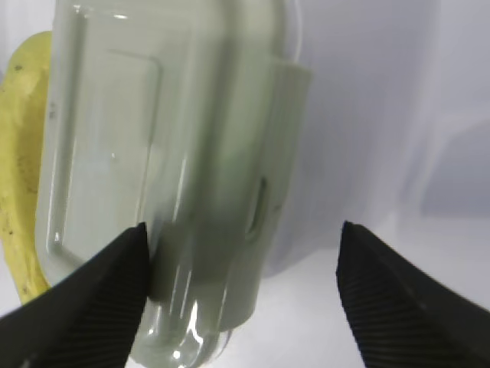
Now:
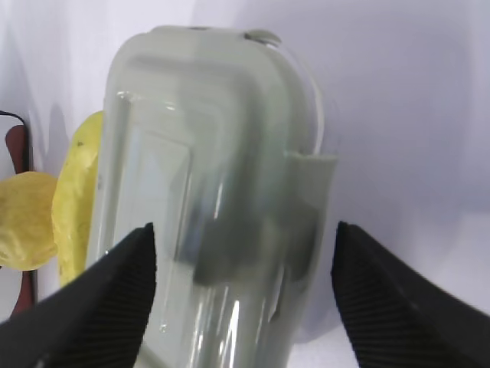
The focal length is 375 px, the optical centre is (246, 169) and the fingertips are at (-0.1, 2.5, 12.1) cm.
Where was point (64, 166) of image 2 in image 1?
[1, 93]
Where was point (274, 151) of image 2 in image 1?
[254, 54]
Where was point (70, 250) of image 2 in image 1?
[10, 186]
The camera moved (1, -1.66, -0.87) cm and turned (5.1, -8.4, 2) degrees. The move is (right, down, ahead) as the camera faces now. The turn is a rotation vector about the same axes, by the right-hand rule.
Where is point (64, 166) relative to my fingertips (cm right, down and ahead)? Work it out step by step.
Same point in image 1: (1, 93)
Lens distortion: small
With the camera's turn undone = (1, 93) rotated by (-5.1, 8.4, -2) degrees = (74, 139)
Parallax in y = 139 − 166 = -27 px
Pixels from centre = 139 − 169 = -30 px
Depth = (focal length × move down − pixels from centre × move ahead) ÷ parallax = (375 × (-1.66) − (-30) × (-0.87)) ÷ (-27) = (-622.5 − 26.1) ÷ (-27) = -648.6 ÷ (-27) = 24.0 cm
Right of the camera = (x − centre x) × depth ÷ focal length = (64 − 246) × 24.0 ÷ 375 = -11.6 cm
Down from the camera = (y − centre y) × depth ÷ focal length = (166 − 169) × 24.0 ÷ 375 = -0.2 cm
Offset = (right, down, depth) − fingertips = (-11.6, -0.2, 24.0) − (-0.1, 2.5, 12.1) = (-11.5, -2.7, 11.9) cm
Between the fingers? no
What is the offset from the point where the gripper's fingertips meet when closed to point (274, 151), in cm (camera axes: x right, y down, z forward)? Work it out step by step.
Same point in image 1: (254, 54)
Lens distortion: small
With the camera's turn undone = (254, 54) rotated by (-5.1, 8.4, -2) degrees = (305, 87)
Parallax in y = 87 − 151 = -64 px
Pixels from centre = 87 − 169 = -82 px
Depth = (focal length × move down − pixels from centre × move ahead) ÷ parallax = (375 × (-1.66) − (-82) × (-0.87)) ÷ (-64) = (-622.5 − 71.34) ÷ (-64) = -693.84 ÷ (-64) = 10.8 cm
Right of the camera = (x − centre x) × depth ÷ focal length = (274 − 246) × 10.8 ÷ 375 = 0.8 cm
Down from the camera = (y − centre y) × depth ÷ focal length = (151 − 169) × 10.8 ÷ 375 = -0.5 cm
Offset = (right, down, depth) − fingertips = (0.8, -0.5, 10.8) − (-0.1, 2.5, 12.1) = (0.9, -3.0, -1.3) cm
Between the fingers? no
